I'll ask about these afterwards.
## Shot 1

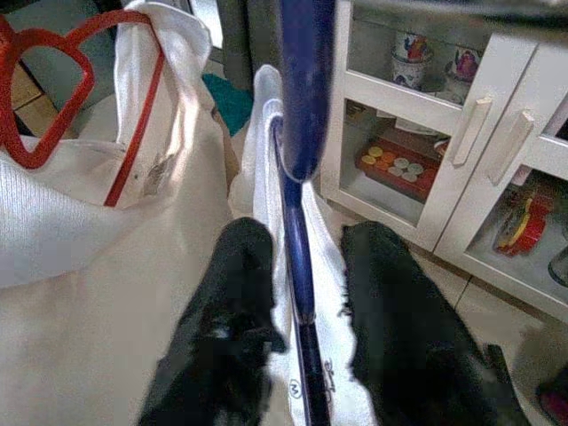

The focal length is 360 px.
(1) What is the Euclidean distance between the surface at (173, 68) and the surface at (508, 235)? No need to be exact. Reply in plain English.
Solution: Straight-line distance, the surface at (173, 68) to the surface at (508, 235): 81 cm.
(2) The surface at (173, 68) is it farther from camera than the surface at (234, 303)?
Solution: Yep.
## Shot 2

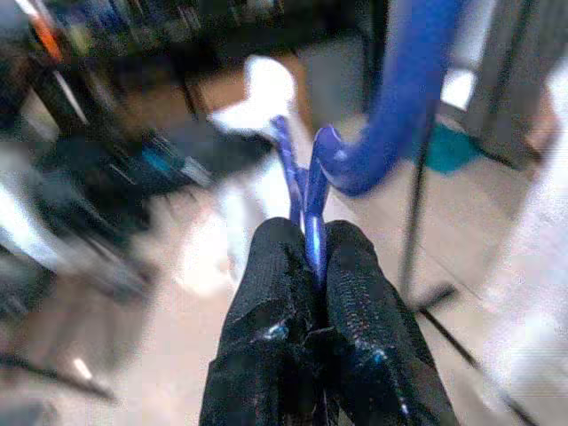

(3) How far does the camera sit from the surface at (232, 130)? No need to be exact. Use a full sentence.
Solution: Measured from the camera, the surface at (232, 130) is 15 cm away.
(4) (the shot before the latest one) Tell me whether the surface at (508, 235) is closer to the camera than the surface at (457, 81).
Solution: Nope.
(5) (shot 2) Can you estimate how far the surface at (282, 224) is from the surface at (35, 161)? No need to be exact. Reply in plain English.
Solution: Straight-line distance, the surface at (35, 161) to the surface at (282, 224): 11 cm.
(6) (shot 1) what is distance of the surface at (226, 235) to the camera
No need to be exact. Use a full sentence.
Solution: The surface at (226, 235) has a depth from the camera of 9 cm.
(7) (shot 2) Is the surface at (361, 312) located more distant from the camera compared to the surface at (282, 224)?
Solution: Nope.
